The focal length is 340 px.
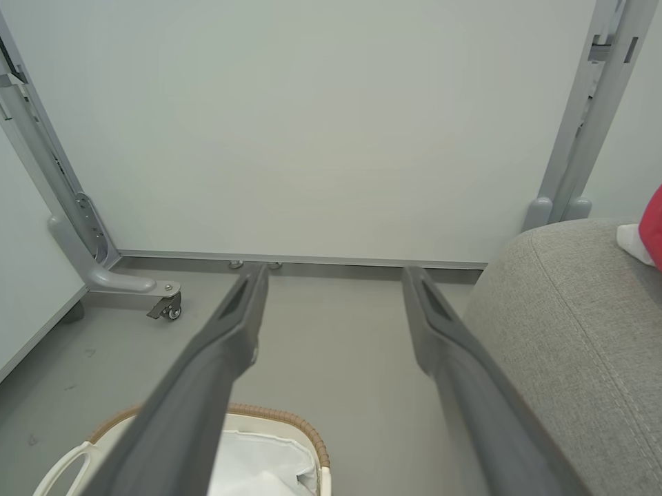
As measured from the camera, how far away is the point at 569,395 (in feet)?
0.83

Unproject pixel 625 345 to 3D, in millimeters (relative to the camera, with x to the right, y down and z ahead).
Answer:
(216, 72, 246)

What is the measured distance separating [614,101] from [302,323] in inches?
26.31

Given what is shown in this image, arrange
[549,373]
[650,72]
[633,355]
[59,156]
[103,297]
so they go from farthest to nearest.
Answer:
[103,297], [59,156], [650,72], [549,373], [633,355]

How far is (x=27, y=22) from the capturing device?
0.54 m

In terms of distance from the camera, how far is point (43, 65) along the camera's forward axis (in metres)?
0.59

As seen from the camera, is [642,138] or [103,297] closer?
[642,138]

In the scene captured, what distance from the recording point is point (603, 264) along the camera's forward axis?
30.7 centimetres

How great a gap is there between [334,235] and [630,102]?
1.799 feet

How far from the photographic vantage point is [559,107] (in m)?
0.54

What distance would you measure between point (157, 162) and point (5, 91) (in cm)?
26.4

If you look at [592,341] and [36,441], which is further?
[36,441]

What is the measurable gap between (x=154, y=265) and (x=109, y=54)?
53.3 cm

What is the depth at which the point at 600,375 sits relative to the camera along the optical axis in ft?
0.80

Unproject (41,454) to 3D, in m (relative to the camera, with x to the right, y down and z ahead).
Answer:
(-0.470, 0.336, 0.515)

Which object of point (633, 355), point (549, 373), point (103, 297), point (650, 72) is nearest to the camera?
point (633, 355)

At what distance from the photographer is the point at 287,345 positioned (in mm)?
672

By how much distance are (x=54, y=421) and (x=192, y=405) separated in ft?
2.39

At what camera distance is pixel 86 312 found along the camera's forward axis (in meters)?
0.78

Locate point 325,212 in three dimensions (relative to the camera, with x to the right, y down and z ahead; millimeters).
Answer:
(-12, -73, 705)

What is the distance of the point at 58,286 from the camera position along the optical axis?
0.65 metres

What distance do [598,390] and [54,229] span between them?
2.744 ft

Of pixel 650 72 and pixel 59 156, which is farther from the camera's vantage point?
pixel 59 156
